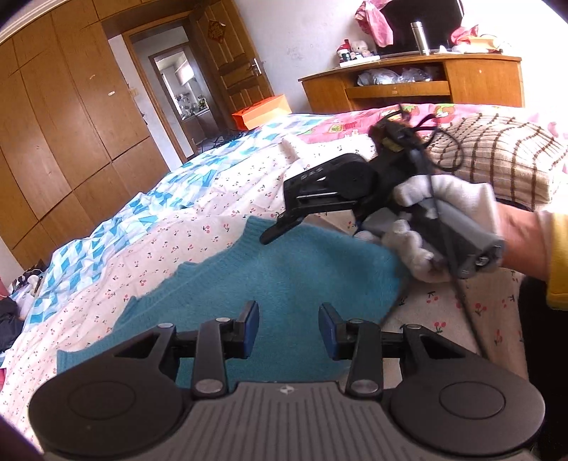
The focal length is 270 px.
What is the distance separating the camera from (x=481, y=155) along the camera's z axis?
0.727 ft

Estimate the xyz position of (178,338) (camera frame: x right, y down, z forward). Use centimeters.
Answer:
(-4.2, 3.6, 9.2)

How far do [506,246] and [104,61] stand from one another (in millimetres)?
2601

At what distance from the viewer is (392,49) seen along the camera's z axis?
3.735 feet

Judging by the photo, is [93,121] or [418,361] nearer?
[418,361]

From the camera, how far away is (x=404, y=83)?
97.4 cm

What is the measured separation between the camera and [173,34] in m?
2.412

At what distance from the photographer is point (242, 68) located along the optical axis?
7.295 feet

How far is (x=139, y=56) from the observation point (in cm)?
265.3

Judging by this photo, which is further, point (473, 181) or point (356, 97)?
point (356, 97)

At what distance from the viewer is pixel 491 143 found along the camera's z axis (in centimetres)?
21.3

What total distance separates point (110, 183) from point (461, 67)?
2.443 meters

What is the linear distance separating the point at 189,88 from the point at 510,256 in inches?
189.48

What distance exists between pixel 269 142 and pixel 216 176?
263mm

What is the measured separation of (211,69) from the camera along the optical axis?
98.63 inches

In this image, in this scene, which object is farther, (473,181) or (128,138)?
(128,138)

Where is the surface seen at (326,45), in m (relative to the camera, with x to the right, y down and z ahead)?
(0.304, -1.529, 1.575)

